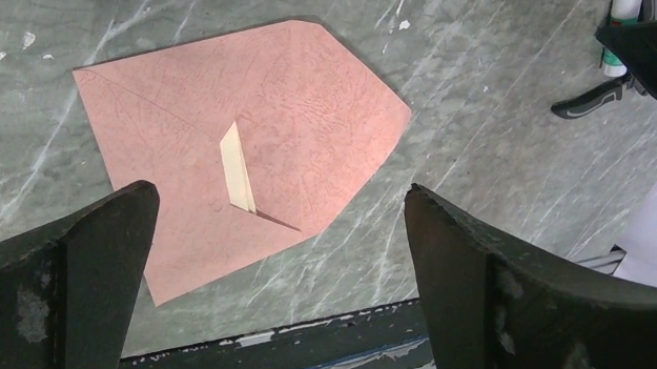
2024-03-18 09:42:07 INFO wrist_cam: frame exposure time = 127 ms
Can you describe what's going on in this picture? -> A pinkish envelope with its flap open lies on a grey, marbled surface, seen from above between two dark gripper fingers. Near the upper right there are a few other items, including a green and white tube and a black object, partly cut off by the edge. A worn dark edge runs along the bottom.
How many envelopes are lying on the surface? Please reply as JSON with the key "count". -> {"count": 1}
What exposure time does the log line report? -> 127 ms
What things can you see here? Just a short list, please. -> Pink envelope, green and white tube, black objects, dark gripper fingers, grey marbled surface
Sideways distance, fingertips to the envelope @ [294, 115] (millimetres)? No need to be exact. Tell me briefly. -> My estimate is 4 millimetres right.
